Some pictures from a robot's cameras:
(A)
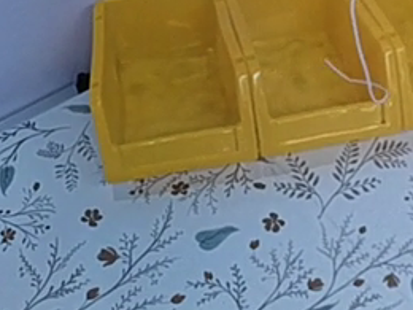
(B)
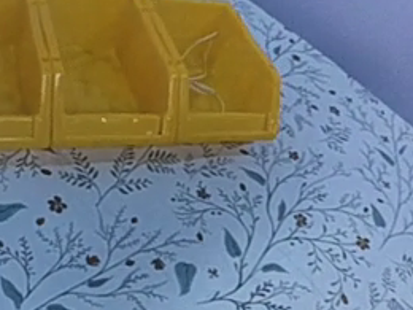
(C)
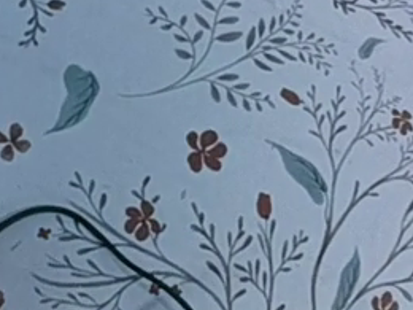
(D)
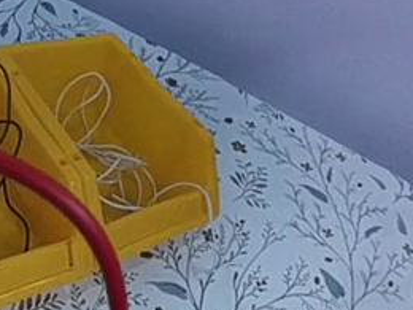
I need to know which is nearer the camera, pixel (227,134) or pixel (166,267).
pixel (166,267)
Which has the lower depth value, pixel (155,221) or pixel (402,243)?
pixel (155,221)
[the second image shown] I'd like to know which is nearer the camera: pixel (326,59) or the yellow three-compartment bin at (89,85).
yellow three-compartment bin at (89,85)
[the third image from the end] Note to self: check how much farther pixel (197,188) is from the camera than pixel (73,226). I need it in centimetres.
8.0
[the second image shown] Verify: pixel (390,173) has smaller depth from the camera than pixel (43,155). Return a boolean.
false
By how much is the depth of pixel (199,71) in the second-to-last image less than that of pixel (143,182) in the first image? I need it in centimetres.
23.9
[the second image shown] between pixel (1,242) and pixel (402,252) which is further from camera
pixel (402,252)
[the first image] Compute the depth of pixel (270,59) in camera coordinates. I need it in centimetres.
52.7
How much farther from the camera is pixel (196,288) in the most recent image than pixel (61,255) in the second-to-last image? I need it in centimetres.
24.4
